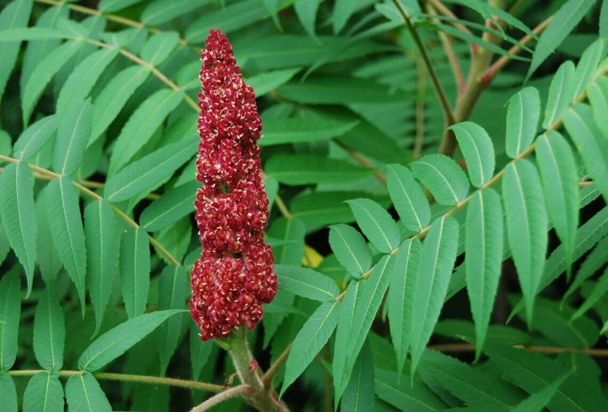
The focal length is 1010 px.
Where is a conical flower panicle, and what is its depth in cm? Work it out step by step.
Location: (229, 200)
Edge pixels: (218, 30), (229, 332)
Span in the image = √((229 - 218)² + (332 - 30)²) = 302 px
True span ≈ 16.7 cm
Depth = focal length · true span / span in the image = 1010 · 16.7 / 302 = 55.9 cm
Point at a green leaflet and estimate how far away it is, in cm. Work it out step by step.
Location: (482, 259)
Edge pixels: (478, 358), (485, 190)
Span in the image = √((485 - 478)² + (358 - 190)²) = 168 px
True span ≈ 8.2 cm
Depth = focal length · true span / span in the image = 1010 · 8.2 / 168 = 49.3 cm
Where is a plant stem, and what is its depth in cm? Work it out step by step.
Location: (133, 378)
Edge pixels: (9, 371), (224, 387)
Span in the image = √((224 - 9)² + (387 - 371)²) = 216 px
True span ≈ 12.3 cm
Depth = focal length · true span / span in the image = 1010 · 12.3 / 216 = 57.5 cm
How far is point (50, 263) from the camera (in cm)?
67.2
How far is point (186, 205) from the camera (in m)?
0.642
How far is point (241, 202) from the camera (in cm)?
55.9
